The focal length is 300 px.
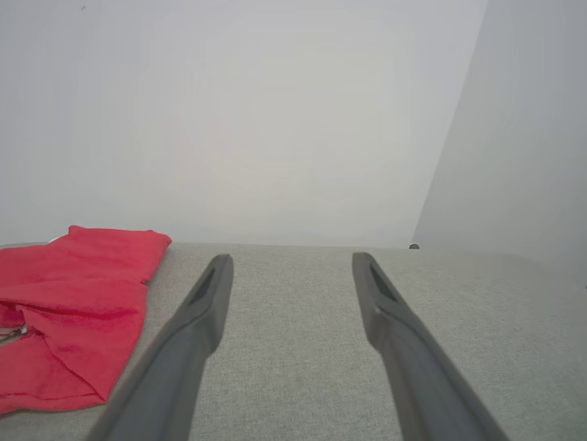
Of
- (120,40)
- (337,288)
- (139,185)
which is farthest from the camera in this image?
(139,185)

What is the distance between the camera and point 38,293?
25.9 cm

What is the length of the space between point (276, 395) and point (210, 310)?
212 millimetres

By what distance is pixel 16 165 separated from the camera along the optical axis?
56.4 centimetres

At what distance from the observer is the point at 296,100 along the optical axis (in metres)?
0.622

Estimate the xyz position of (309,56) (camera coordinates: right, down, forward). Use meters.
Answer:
(0.031, -0.327, 0.590)

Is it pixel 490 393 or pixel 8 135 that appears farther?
pixel 8 135

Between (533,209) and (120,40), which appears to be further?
(533,209)

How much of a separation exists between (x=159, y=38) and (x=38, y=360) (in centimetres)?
52.5

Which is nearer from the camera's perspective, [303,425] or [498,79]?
[303,425]

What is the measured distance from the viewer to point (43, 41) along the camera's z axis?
1.603 feet

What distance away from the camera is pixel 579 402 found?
0.292 m

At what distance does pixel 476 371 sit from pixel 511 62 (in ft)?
2.534

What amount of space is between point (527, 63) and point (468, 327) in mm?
744

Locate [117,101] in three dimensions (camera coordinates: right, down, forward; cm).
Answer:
(-33.0, -22.1, 55.4)

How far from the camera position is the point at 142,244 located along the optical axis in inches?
14.54

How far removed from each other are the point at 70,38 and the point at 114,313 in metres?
0.504

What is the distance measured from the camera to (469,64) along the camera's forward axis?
0.665 m

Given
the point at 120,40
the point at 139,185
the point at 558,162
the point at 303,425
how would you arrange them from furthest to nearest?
1. the point at 558,162
2. the point at 139,185
3. the point at 120,40
4. the point at 303,425

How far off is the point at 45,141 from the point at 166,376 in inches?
27.16

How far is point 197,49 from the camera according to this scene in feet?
1.786

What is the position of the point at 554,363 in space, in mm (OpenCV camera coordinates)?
(302, 166, 336)

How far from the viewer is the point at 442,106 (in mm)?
692
